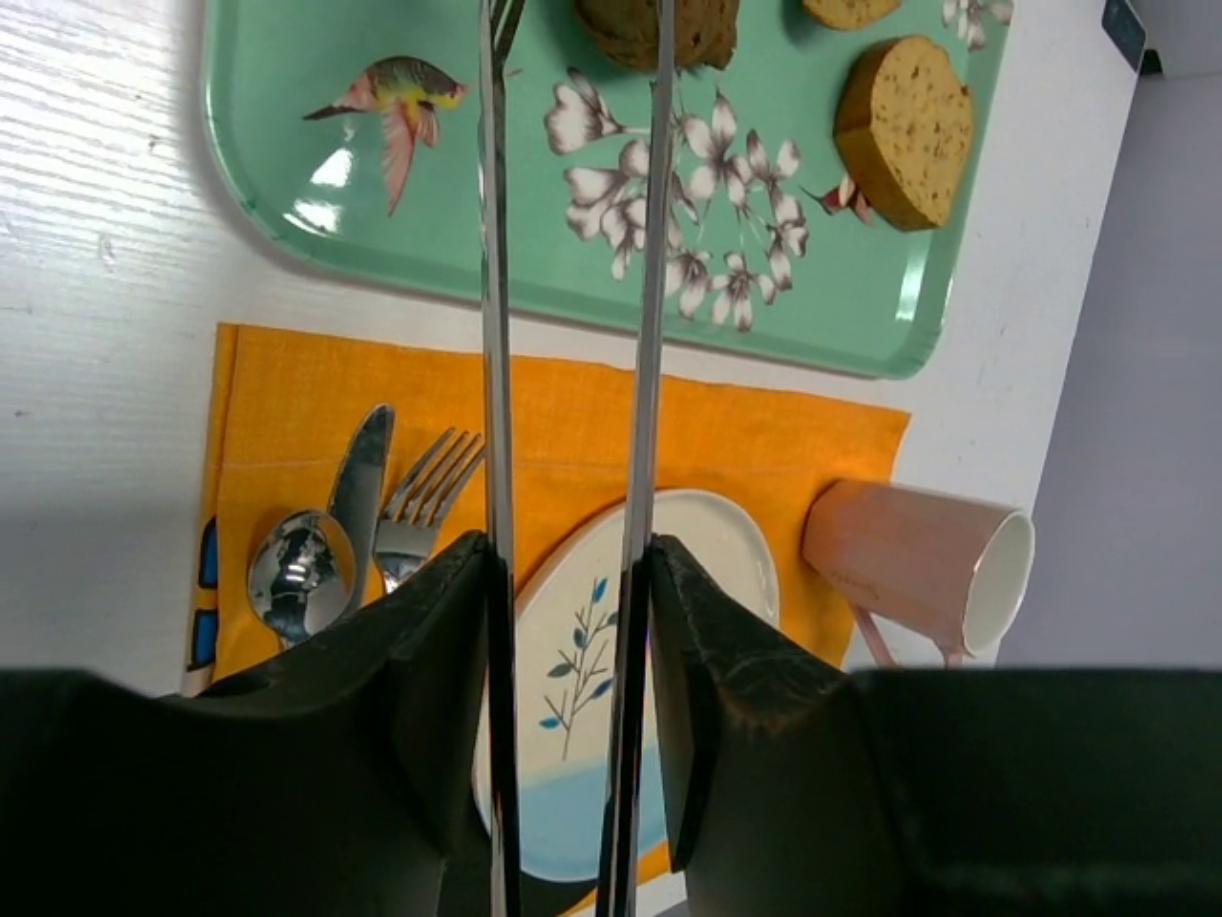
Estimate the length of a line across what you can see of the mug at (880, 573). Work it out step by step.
True size: about 12.2 cm
Edges: (805, 559), (1021, 600)
Size in pixels = sqrt((1021 - 805)^2 + (600 - 559)^2) = 220 px
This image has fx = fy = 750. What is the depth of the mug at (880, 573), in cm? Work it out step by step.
Depth = focal length * true size / size in pixels = 750 * 12.2 / 220 = 41.6 cm
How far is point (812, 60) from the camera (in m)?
0.376
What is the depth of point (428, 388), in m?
0.280
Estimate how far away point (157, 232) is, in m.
0.217
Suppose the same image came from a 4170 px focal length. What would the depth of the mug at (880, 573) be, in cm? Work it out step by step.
Depth = focal length * true size / size in pixels = 4170 * 12.2 / 220 = 231.2 cm
